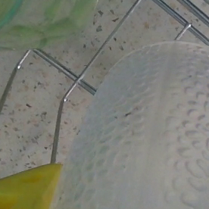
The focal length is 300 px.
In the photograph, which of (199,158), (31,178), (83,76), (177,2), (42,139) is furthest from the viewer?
(42,139)

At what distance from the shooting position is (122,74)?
8.7cm

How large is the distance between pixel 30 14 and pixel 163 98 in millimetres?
52

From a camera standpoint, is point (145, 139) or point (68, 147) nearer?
point (145, 139)

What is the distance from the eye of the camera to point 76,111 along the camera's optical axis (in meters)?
0.208

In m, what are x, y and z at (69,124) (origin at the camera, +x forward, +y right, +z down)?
(0.212, -0.023, 0.013)

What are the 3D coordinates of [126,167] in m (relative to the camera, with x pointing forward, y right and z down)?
(0.065, 0.005, 0.014)

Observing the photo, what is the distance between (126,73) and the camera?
3.38 inches

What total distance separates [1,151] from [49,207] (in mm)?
163

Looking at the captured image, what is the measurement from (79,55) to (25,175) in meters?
0.117

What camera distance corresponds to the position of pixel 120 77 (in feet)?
0.283

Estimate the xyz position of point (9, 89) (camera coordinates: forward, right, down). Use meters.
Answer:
(0.210, -0.062, -0.011)

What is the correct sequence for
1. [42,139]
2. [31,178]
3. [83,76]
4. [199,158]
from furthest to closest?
[42,139], [83,76], [31,178], [199,158]

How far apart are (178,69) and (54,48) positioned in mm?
130

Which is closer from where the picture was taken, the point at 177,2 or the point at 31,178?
the point at 31,178

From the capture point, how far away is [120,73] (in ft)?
0.289

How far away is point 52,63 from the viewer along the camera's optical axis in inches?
7.83

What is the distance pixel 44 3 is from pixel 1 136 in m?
0.144

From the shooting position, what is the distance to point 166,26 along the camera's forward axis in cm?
17.9

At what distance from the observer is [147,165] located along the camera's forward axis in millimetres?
64

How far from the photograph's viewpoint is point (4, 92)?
0.691 feet

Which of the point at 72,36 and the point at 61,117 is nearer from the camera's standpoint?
the point at 72,36
